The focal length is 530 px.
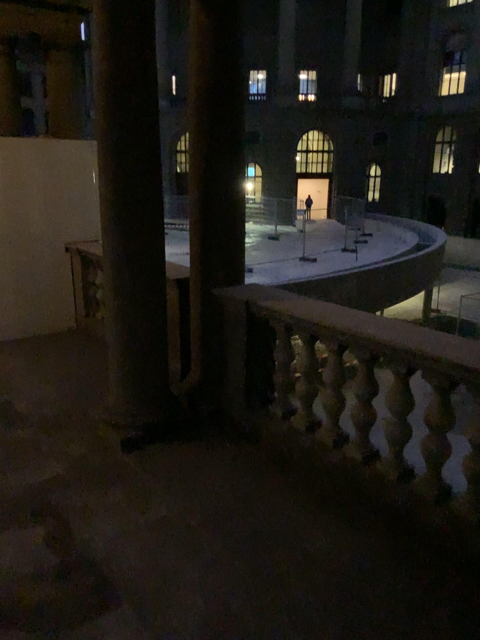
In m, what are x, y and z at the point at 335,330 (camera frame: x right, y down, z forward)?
(0.53, 0.09, 2.91)

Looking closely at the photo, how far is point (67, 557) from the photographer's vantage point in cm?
251

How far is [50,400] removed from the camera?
13.8 ft

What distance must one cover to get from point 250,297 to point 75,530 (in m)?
1.69

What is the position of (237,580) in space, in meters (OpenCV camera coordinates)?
(-0.01, 1.20, 2.39)

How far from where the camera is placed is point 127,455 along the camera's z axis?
343cm

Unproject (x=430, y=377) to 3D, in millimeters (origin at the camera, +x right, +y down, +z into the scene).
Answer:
(904, 306, 2512)

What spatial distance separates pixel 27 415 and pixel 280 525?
2.20 m

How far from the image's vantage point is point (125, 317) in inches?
135

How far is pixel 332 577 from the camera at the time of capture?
94.4 inches

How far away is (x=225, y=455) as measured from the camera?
3.44 metres

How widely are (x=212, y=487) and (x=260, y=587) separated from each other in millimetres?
805

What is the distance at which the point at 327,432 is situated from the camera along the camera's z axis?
3139mm

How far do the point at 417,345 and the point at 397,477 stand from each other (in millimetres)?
781

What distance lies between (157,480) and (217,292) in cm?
134

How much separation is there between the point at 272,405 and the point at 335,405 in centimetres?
56

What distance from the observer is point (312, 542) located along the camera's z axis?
2631mm

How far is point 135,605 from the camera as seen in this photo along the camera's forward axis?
225 cm
